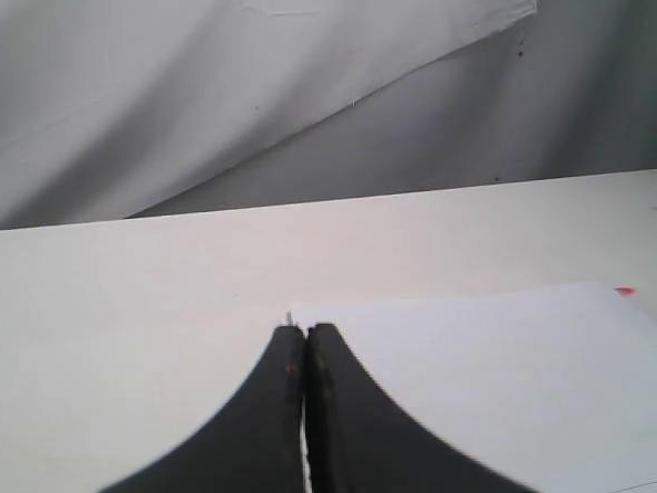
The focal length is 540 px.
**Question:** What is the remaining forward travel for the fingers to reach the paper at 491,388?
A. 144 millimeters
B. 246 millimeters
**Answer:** B. 246 millimeters

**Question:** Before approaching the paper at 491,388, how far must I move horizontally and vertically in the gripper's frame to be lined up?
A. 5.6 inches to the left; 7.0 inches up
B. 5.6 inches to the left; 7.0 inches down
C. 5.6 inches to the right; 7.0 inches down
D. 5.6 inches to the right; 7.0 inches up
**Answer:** C. 5.6 inches to the right; 7.0 inches down

